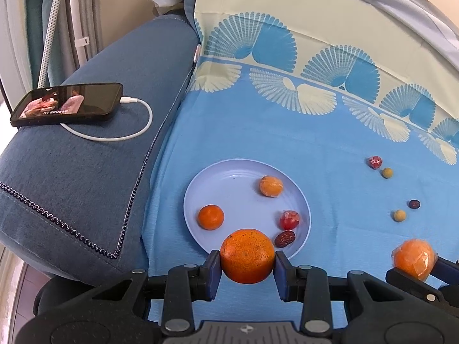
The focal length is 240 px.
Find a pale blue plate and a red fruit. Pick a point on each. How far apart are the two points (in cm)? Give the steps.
Pale blue plate: pixel (228, 184), depth ≈ 40.1 cm
Red fruit: pixel (290, 219), depth ≈ 36.5 cm
Gap in the image plane ≈ 11.4 cm
Depth gap = 40.1 - 36.5 = 3.6 cm
Distance = sqrt(gap in the image plane^2 + depth gap^2) = sqrt(11.4^2 + 3.6^2) = 12.0 cm
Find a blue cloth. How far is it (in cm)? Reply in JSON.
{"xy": [224, 115], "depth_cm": 52.0}
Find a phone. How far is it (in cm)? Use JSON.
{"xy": [91, 102], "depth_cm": 22.7}
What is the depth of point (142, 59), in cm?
34.7
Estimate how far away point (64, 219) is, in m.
0.18
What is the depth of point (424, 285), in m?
0.13
